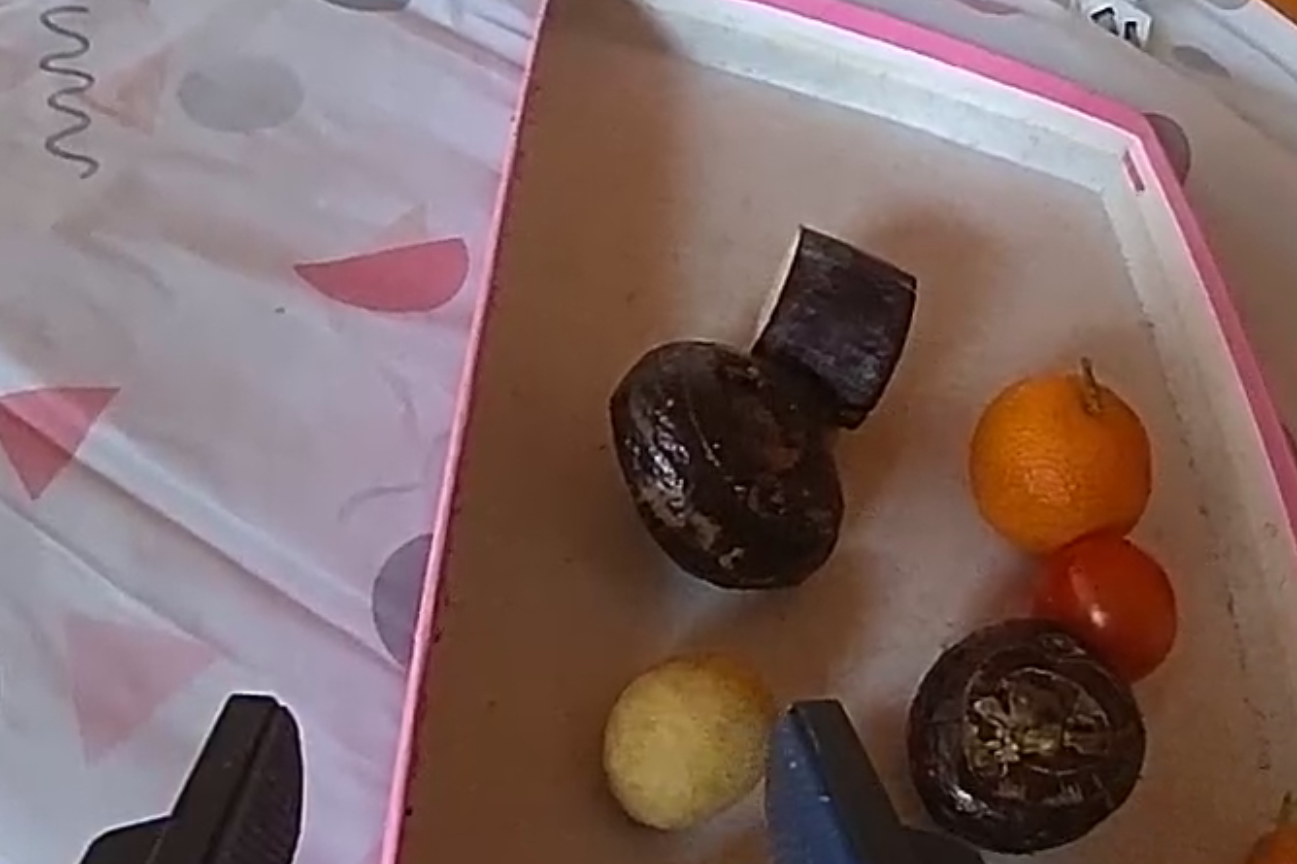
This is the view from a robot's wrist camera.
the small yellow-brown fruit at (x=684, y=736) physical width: 0.027m
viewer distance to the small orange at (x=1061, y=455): 0.213m
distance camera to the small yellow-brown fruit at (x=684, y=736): 0.167m
